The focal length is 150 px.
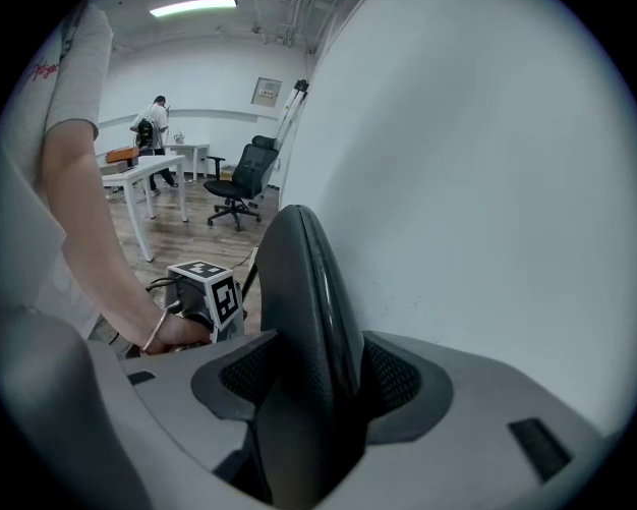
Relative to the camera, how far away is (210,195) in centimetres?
208.3

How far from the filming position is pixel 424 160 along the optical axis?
0.372 ft

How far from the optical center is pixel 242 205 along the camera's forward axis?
1.860 metres

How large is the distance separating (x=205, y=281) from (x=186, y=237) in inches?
66.61

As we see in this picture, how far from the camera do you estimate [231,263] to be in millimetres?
1250

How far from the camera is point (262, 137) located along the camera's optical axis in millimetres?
1591

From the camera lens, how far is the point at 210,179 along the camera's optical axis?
2634mm

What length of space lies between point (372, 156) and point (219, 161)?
195.0 centimetres

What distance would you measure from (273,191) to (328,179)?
114.04 inches

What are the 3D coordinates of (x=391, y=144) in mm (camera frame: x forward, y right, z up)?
(156, 90, 137)

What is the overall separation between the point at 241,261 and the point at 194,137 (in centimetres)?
316.0

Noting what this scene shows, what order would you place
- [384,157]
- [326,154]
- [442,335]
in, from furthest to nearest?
[326,154], [384,157], [442,335]

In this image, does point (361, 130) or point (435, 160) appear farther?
point (361, 130)

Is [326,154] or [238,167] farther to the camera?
[238,167]

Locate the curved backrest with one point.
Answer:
(301, 267)

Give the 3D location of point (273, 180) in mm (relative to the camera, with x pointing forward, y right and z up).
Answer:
(2991, -954, 1569)

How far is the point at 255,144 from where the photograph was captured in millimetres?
1611

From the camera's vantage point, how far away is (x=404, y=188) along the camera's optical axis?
5.46 inches
